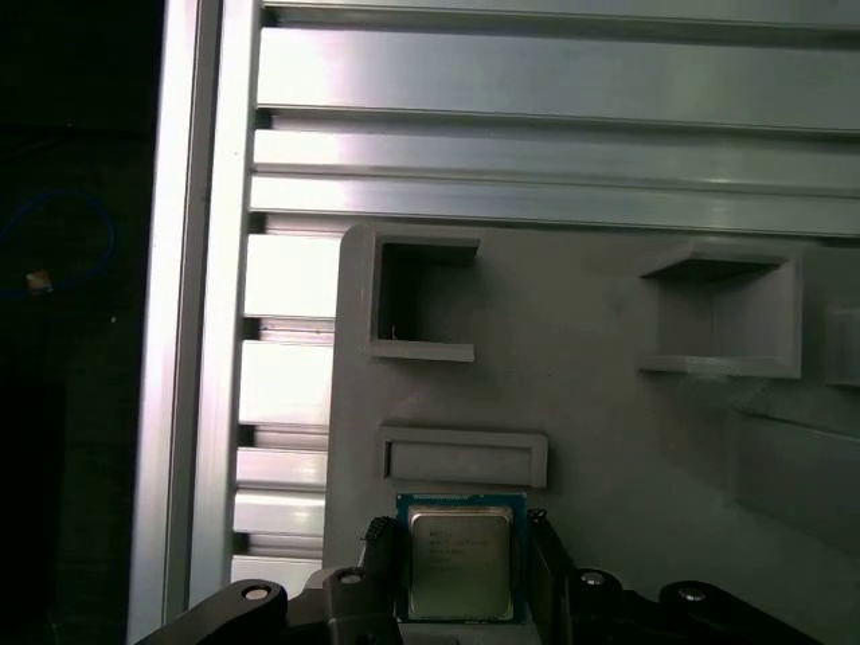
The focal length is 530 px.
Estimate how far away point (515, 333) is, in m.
0.19
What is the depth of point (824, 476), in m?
0.14
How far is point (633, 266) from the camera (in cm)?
19.2
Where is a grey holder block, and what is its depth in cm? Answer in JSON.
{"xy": [417, 453], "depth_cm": 18.1}
